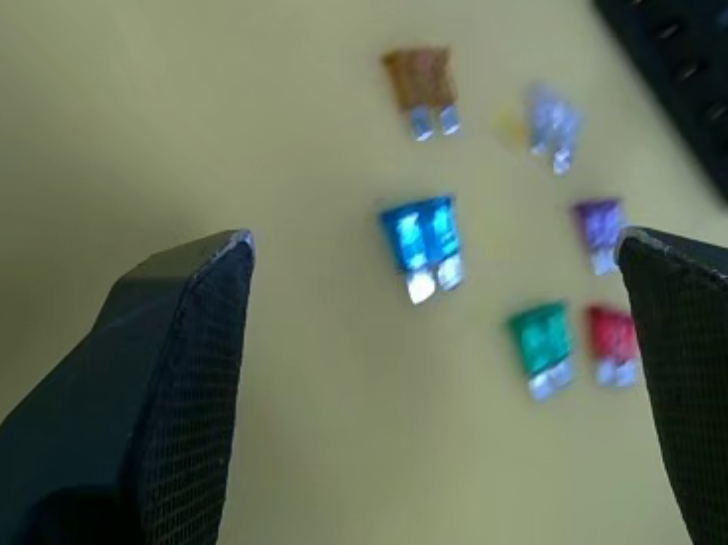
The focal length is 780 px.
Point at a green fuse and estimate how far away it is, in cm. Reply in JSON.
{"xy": [542, 329], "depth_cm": 16.9}
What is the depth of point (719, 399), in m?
0.073
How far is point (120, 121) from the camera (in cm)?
11.1
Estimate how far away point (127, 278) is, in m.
0.075
